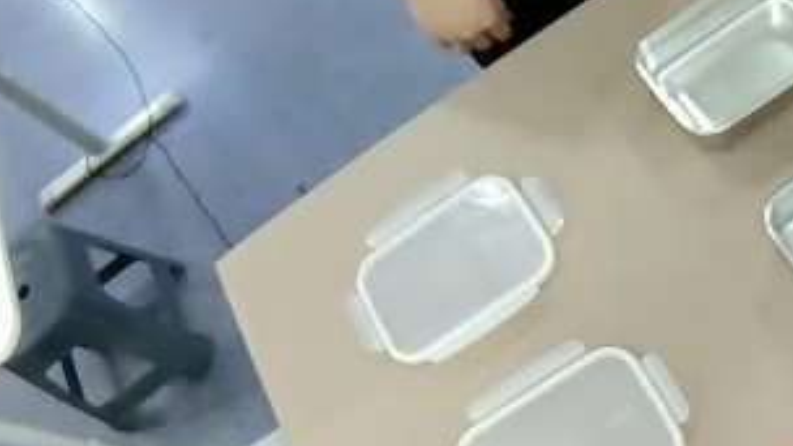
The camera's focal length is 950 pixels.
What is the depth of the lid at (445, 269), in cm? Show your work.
Physical size ~ 22.4 cm
Edges: (360, 327), (551, 199)
Size in the image = sqrt((551 - 360)**2 + (327 - 199)**2) = 230 px
Depth = focal length * physical size / size in the image = 950 * 22.4 / 230 = 92.5 cm
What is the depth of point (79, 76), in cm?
256.7
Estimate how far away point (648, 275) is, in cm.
84.5
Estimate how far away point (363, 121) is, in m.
2.14
